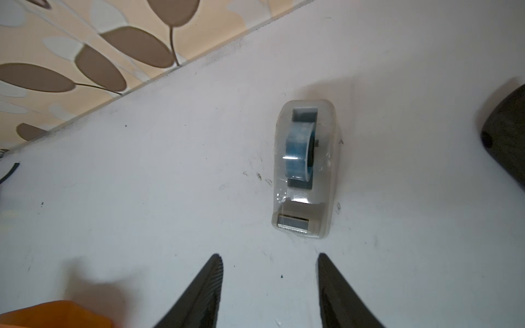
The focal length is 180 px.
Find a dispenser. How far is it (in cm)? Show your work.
Location: (303, 170)
Endpoints: (302, 235), (310, 100)
Span in pixels = sqrt((310 - 302)^2 + (235 - 100)^2) = 135 px
Physical span: about 10.9 cm
Depth = focal length * physical span / span in pixels = 180 * 10.9 / 135 = 14.5 cm
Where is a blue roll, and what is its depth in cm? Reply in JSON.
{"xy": [300, 153], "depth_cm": 14.7}
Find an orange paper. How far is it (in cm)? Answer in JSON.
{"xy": [57, 315], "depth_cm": 25.0}
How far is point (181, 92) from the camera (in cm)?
31.3
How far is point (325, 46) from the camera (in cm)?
23.7
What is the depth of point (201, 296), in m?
0.069
